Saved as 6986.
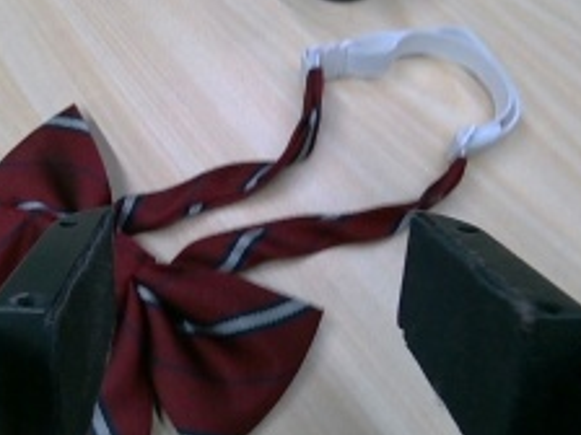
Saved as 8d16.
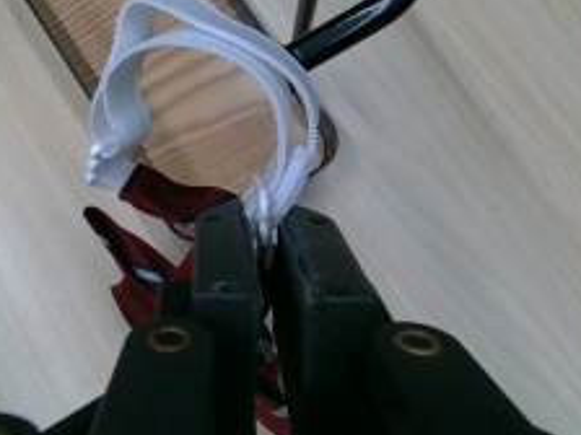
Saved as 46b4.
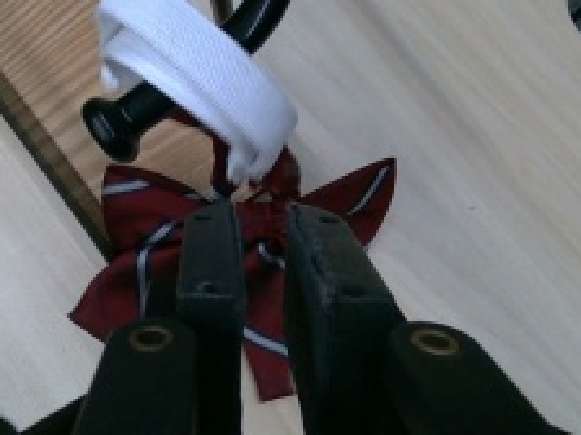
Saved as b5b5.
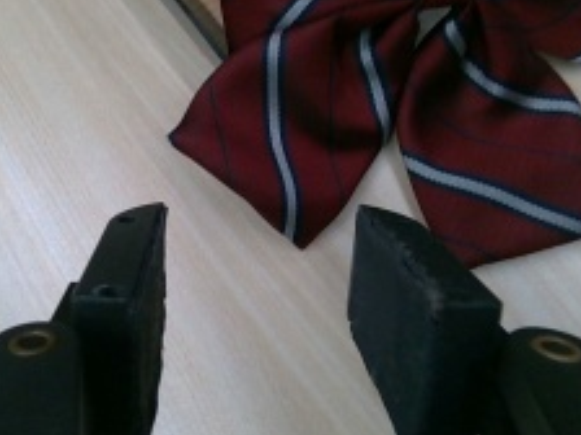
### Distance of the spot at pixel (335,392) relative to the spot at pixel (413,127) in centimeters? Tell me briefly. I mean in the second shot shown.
Roughly 27.4 cm.

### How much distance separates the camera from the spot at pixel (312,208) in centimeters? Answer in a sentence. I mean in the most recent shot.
It's about 19.1 cm away.

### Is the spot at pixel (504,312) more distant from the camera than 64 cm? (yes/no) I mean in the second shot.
no

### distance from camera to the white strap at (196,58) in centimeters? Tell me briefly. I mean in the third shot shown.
Maybe 9.5 cm.

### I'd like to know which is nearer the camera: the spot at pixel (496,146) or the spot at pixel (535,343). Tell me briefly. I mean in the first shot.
Should be the spot at pixel (535,343).

